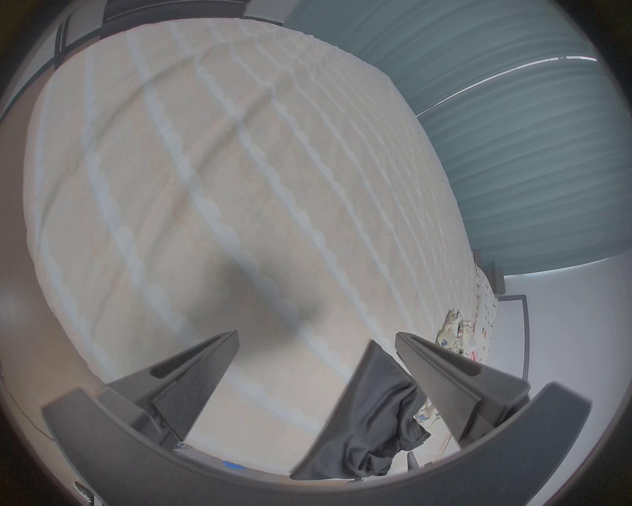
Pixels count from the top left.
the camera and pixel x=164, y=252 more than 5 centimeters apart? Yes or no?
yes
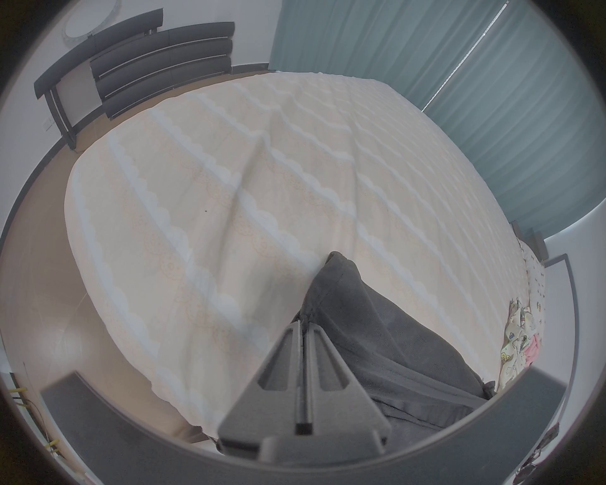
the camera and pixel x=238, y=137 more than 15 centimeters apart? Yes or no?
yes
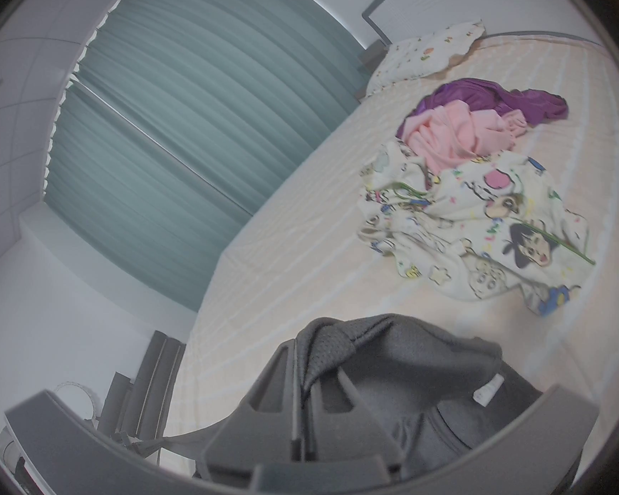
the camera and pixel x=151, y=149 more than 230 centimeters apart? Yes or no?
no
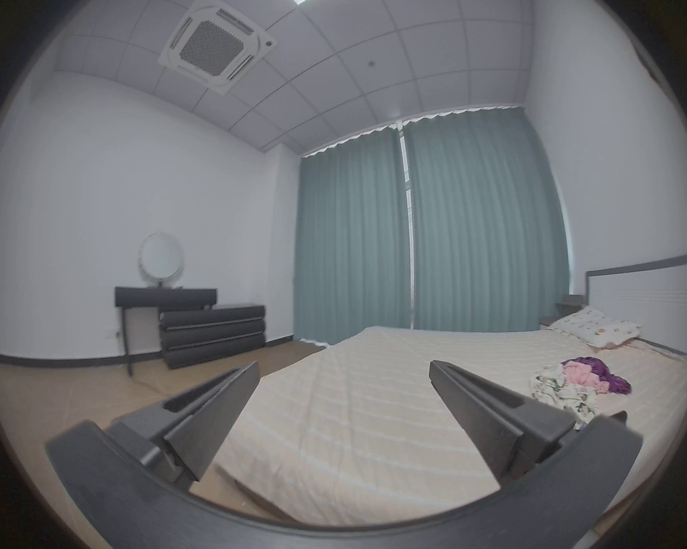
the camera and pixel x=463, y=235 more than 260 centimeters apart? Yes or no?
no
